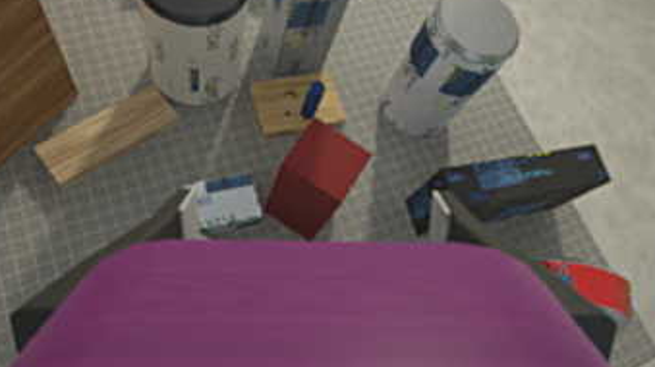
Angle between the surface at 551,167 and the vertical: 90 degrees
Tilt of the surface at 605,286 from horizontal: 1 degree
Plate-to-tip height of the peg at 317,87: 4.1 centimeters
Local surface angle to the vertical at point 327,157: 90 degrees
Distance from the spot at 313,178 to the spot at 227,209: 8.9 centimeters
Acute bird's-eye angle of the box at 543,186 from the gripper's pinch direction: 15 degrees
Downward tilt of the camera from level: 65 degrees
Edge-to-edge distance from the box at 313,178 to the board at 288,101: 3.3 centimeters
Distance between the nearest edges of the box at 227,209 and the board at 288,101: 4.1 centimeters
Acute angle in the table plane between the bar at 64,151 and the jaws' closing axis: 41 degrees
